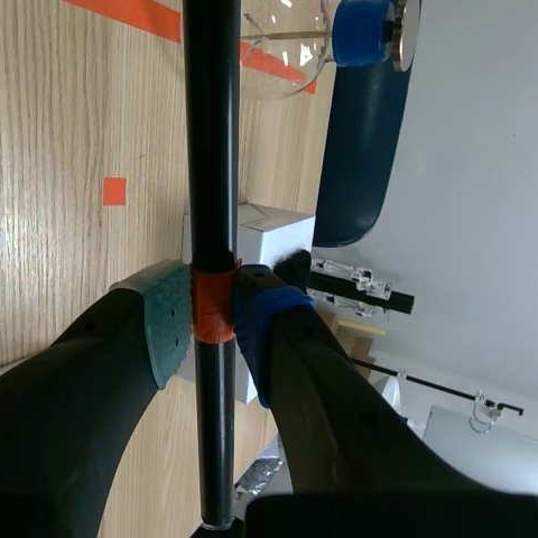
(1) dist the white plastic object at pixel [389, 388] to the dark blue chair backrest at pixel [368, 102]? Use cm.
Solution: 172.8 centimeters or so.
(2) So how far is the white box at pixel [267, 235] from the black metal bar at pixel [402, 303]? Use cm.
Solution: 160.9 centimeters or so.
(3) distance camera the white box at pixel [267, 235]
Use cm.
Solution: Depth: 33.9 centimeters.
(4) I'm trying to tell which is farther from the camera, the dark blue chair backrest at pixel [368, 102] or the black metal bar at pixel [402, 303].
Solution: My answer is the black metal bar.
